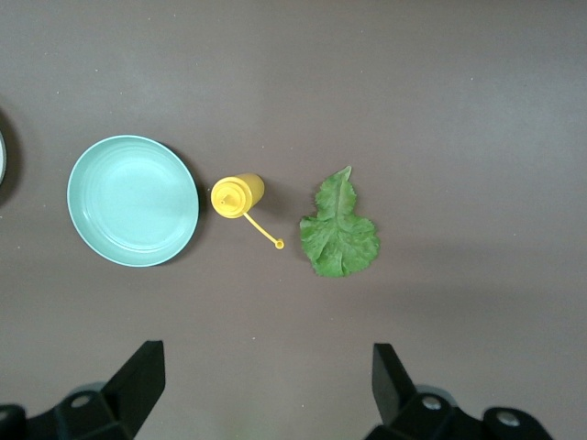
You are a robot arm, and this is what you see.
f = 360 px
[request] Check the photo: how much farther is the lettuce seen at (340,230) than point (154,359) in millimeters?
[reply] From the viewpoint, the lettuce seen at (340,230) is farther than point (154,359) by approximately 402 millimeters.
[request] Tell me how far it is between point (154,359) and the lettuce seen at (340,230). I need it in millimeters.
[reply] From point (154,359) to the lettuce seen at (340,230) it is 422 millimeters.
[request] Give me the range from the camera to point (467,261). I need it in millimeters.
[reply] In this image, the depth of point (467,261) is roughly 554 millimeters.
